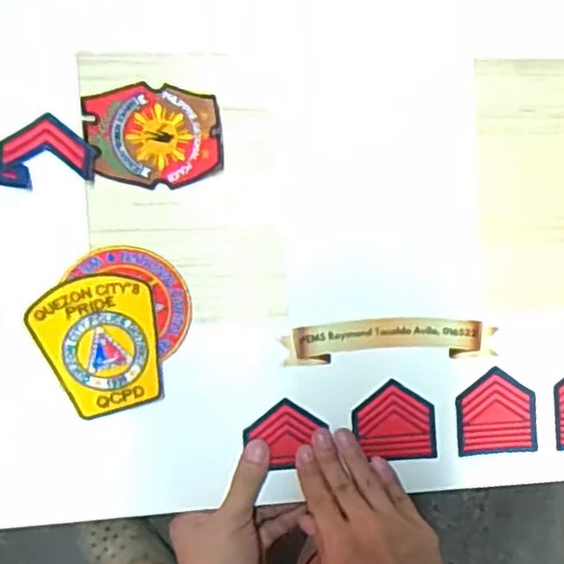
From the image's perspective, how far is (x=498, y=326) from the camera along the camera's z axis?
1.748 ft

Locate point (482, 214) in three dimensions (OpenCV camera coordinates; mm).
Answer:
(160, -52, 544)

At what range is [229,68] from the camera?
589mm

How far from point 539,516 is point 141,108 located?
1042mm

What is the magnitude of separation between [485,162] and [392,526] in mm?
288

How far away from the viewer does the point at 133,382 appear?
531 millimetres

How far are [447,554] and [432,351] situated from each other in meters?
0.818

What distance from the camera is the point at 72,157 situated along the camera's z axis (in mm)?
541

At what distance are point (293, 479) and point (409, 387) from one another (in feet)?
0.373

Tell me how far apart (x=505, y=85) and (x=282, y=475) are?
1.145 ft

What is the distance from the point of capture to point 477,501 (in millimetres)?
1221

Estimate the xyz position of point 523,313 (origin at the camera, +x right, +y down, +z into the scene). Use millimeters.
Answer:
(193, 25, 534)

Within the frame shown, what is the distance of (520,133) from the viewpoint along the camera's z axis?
0.546 metres

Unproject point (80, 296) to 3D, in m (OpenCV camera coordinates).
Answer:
(-0.139, 0.013, 0.537)

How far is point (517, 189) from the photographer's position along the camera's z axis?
54.4 cm

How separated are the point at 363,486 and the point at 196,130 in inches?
11.34

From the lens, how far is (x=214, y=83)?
0.581 m

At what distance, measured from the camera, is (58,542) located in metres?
1.211
